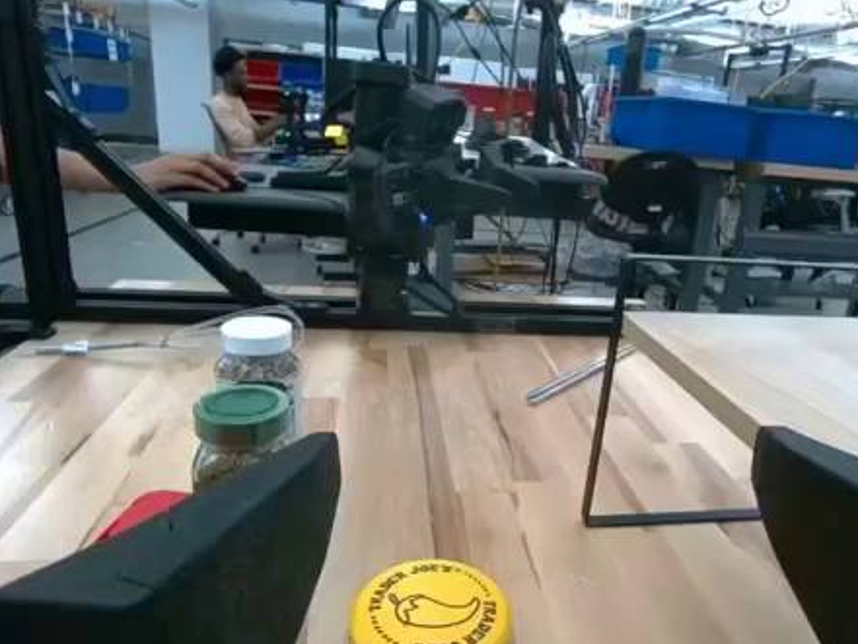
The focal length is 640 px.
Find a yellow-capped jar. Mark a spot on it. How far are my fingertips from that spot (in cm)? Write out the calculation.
Where the fingertips would meet: at (552, 458), depth ~ 10.9 cm
Yellow-capped jar: at (432, 631), depth ~ 18.0 cm
Forward = object depth - fingertip depth = 18.0 - 10.9 = 7.1 cm
Right of the fingertips ~ -2.7 cm
Down from the fingertips ~ 6.2 cm
Total distance = sqrt(forward**2 + right**2 + down**2) = sqrt(7.1**2 + (-2.7)**2 + 6.2**2) = 9.8 cm
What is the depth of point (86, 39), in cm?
397.8
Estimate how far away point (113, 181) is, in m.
0.67
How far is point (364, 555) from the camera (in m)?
0.37
